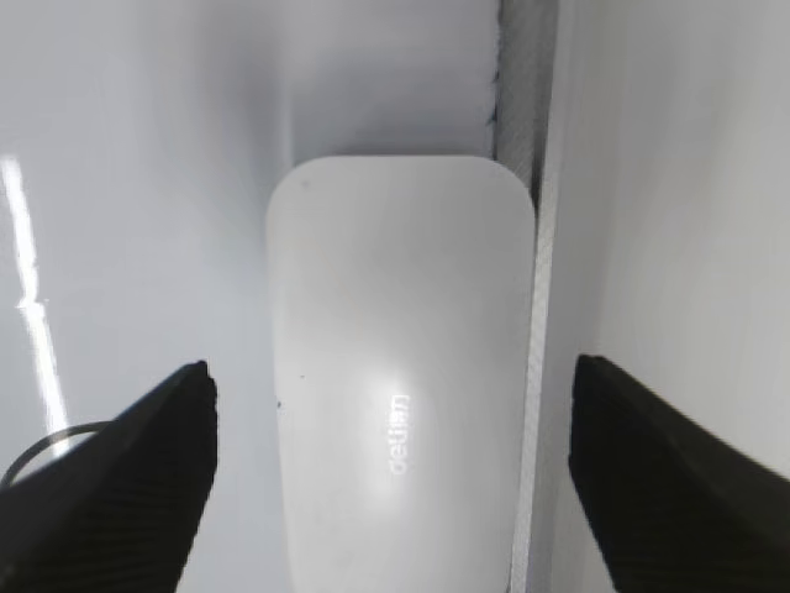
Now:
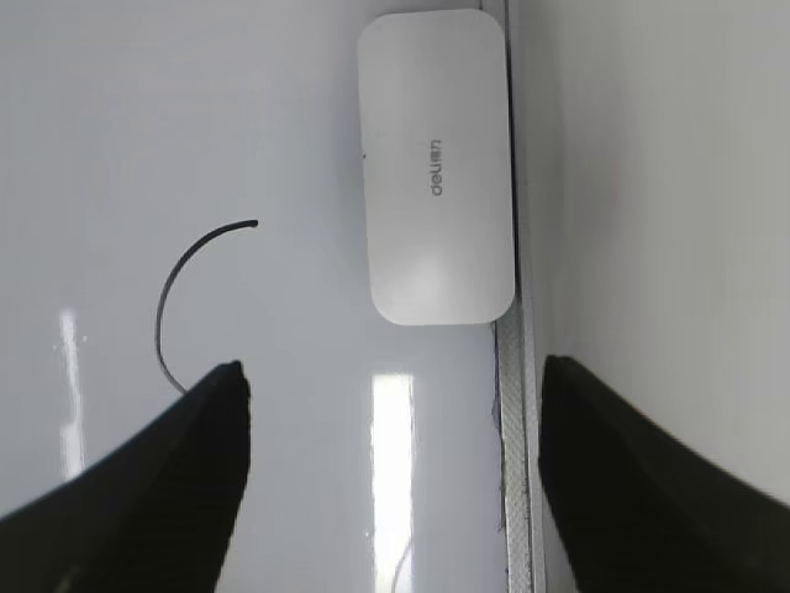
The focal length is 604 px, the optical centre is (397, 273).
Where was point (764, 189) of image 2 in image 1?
out of view
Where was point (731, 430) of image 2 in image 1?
out of view
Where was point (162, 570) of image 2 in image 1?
on the gripper
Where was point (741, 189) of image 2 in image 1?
out of view
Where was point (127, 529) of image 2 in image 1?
on the gripper
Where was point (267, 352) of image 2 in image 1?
hidden
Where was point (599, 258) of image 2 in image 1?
hidden
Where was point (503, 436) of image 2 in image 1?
out of view
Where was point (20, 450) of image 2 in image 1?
out of view
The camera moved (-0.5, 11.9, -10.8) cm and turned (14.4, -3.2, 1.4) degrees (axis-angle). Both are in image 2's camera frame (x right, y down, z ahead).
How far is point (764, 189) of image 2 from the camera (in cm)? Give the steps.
Match in image 1: out of view, so can't triangulate
Depth ≈ 28.2 cm
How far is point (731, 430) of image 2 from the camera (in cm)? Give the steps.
Match in image 1: out of view, so can't triangulate
Depth ≈ 29.0 cm
